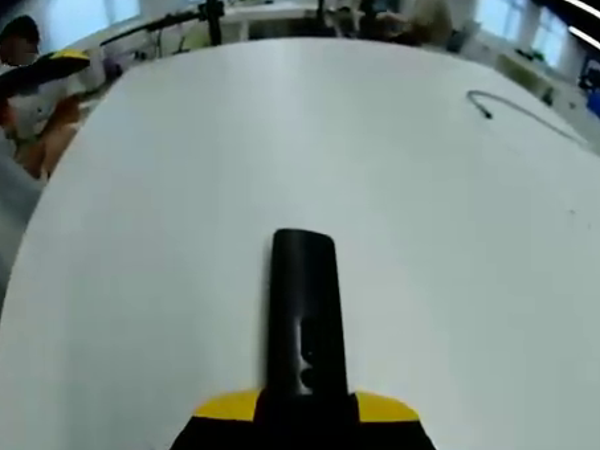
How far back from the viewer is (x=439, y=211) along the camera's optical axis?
19.9 cm

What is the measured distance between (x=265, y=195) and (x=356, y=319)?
0.363ft

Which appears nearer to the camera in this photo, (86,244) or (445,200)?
(86,244)

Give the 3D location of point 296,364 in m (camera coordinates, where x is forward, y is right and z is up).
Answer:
(0.103, -0.002, -0.056)

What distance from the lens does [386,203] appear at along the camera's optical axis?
0.202m

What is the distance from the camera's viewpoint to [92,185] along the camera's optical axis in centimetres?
21.9

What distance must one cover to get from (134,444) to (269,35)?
223.2cm

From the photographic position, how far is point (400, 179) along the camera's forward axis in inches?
8.76

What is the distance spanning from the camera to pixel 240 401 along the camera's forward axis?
83mm

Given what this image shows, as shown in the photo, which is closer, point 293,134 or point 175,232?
point 175,232

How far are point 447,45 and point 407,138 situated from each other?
1947mm

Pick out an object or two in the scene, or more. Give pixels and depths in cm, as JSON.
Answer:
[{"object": "white table", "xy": [474, 261], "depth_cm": 16.9}]

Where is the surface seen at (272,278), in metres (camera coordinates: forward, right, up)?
(0.142, -0.014, -0.028)

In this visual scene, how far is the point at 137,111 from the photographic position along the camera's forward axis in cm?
32.5

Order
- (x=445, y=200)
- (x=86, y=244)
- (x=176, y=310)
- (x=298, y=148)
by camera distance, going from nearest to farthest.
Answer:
(x=176, y=310) < (x=86, y=244) < (x=445, y=200) < (x=298, y=148)

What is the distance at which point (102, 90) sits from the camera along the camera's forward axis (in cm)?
274.2

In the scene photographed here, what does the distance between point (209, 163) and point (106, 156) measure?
140 millimetres

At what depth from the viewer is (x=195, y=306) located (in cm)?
14.4
